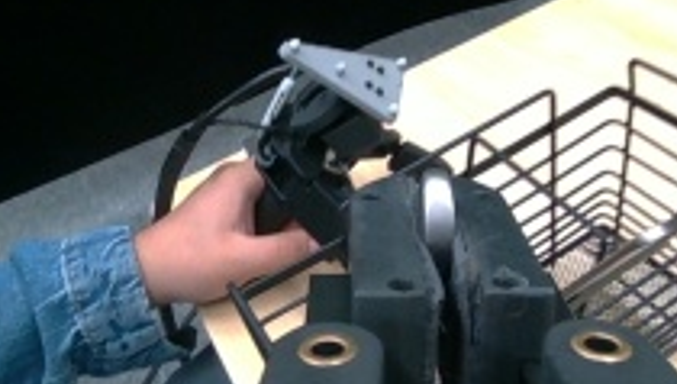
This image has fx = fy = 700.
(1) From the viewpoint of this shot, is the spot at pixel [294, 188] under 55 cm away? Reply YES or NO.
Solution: YES.
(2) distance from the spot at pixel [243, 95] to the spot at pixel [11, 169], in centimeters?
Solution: Roughly 113.6 cm.
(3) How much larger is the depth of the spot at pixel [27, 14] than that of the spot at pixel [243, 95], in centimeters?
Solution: Roughly 77.8 cm.
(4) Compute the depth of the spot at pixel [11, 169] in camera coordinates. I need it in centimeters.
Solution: Roughly 139.0 cm.
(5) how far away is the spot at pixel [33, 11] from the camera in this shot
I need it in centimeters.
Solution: Roughly 119.5 cm.
